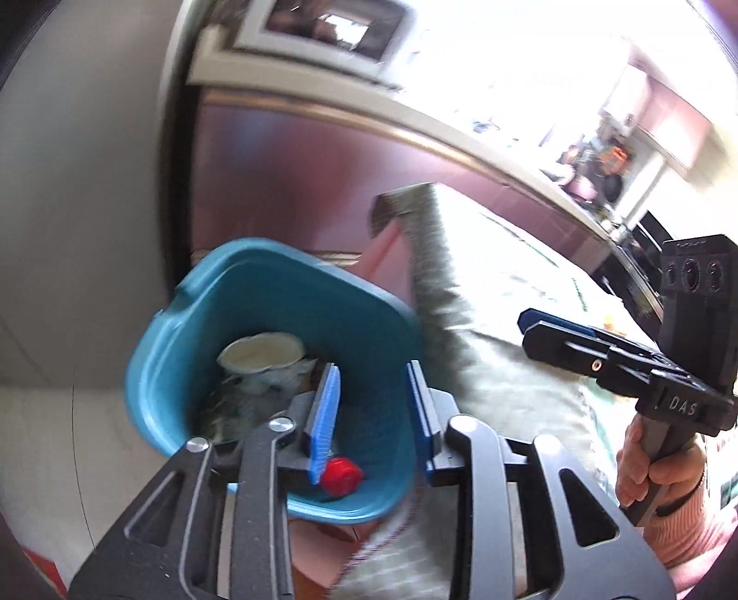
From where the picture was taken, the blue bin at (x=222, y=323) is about 25 centimetres away.
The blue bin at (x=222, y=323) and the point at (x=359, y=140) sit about 38 centimetres from each other.
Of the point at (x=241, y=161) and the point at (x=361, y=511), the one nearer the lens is the point at (x=361, y=511).
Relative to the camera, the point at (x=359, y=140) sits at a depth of 44 centimetres.
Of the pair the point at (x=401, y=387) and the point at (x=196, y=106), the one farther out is the point at (x=196, y=106).
